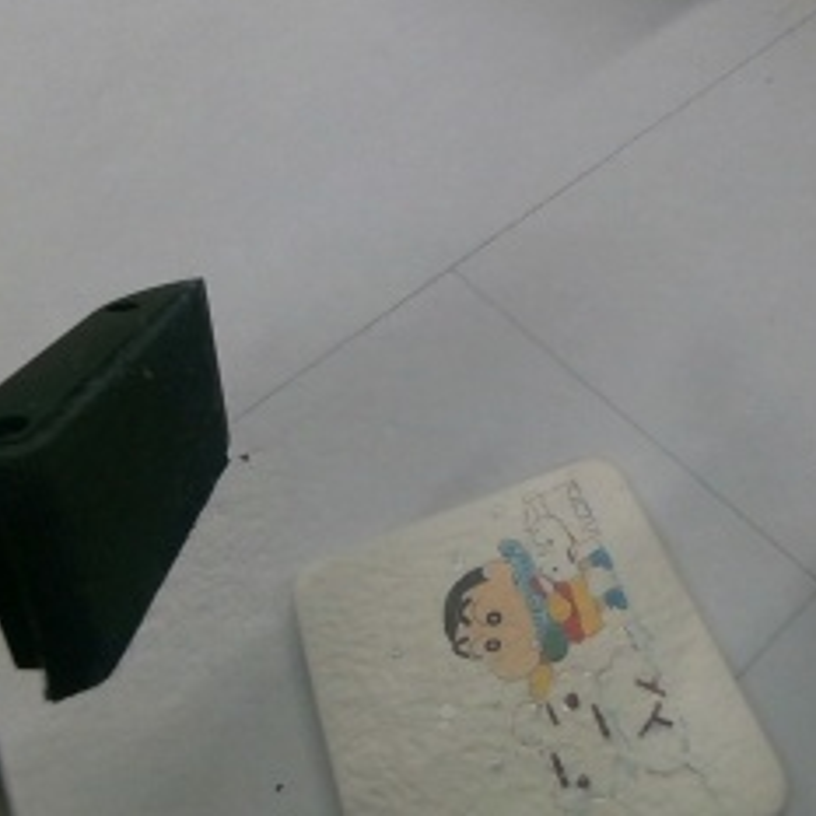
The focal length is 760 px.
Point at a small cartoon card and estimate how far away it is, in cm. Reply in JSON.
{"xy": [523, 677], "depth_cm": 11.3}
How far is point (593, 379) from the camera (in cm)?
14.5
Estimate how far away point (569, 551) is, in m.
0.123
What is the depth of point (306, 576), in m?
0.126
